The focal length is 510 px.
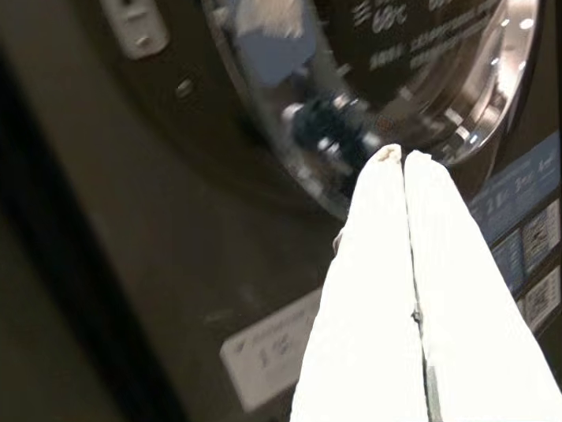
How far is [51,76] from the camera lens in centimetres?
39.7

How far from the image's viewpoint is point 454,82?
0.497m

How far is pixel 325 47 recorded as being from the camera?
31.8 cm

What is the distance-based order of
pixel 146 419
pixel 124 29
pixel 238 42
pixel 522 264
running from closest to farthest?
pixel 238 42 < pixel 124 29 < pixel 146 419 < pixel 522 264

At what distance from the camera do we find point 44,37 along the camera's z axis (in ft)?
1.270

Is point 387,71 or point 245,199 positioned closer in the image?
point 387,71

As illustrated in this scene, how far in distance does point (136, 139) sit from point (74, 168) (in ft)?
0.166

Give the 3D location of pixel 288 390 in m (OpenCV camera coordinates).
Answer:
(0.009, 0.195, 0.570)

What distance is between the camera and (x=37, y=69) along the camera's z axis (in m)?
0.392

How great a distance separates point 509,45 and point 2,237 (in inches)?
20.63

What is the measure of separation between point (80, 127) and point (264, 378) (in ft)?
0.998

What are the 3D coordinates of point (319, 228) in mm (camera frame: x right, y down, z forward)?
(40, 17, 531)

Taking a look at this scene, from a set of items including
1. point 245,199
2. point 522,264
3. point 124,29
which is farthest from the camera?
point 522,264

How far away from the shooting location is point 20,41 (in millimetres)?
383

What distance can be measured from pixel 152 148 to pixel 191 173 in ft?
0.124

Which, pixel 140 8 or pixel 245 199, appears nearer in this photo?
pixel 140 8

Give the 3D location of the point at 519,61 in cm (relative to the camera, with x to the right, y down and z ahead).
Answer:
(27.0, -17.0, 55.5)

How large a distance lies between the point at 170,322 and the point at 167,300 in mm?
23

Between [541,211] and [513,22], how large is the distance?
1.089ft

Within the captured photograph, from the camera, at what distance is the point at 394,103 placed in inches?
17.61

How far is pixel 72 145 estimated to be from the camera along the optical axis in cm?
41.6

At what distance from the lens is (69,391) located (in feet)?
1.544

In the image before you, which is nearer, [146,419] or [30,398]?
[30,398]
